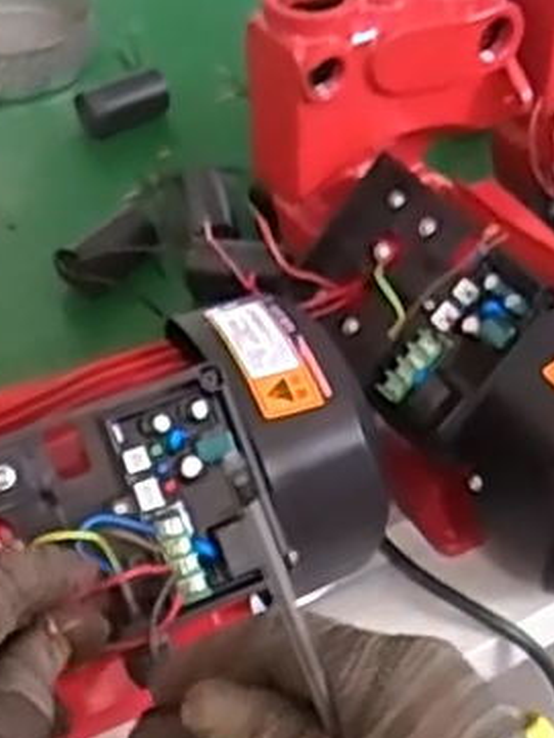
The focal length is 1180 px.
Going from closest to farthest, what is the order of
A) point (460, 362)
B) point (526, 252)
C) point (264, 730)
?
point (264, 730)
point (460, 362)
point (526, 252)

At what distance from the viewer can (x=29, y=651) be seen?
364mm

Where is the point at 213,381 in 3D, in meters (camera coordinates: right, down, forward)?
(-0.023, 0.005, 0.441)

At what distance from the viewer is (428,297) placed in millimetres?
512

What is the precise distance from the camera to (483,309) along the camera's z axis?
1.609 ft

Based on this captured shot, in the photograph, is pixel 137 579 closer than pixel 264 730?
No

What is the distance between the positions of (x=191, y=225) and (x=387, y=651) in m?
0.415

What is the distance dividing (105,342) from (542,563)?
0.316m

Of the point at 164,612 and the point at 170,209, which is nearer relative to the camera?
the point at 164,612

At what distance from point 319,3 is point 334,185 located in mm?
97

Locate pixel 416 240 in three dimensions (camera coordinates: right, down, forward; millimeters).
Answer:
(63, -58, 538)

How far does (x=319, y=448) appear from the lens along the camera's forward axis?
0.463m

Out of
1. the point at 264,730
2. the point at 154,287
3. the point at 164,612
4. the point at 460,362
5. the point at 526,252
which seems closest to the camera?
the point at 264,730

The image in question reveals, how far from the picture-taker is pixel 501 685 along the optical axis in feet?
4.300

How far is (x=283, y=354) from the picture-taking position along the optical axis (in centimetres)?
47.1

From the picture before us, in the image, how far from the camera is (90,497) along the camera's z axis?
0.438 meters

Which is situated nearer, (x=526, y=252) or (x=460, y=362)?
(x=460, y=362)

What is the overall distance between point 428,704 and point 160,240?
17.29 inches

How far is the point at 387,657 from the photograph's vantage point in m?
0.336

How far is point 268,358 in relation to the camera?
47.0 centimetres

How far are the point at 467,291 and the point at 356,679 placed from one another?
8.36 inches

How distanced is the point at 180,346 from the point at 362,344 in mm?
92

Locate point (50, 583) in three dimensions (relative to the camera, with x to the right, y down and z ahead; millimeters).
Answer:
(-71, 67, 367)
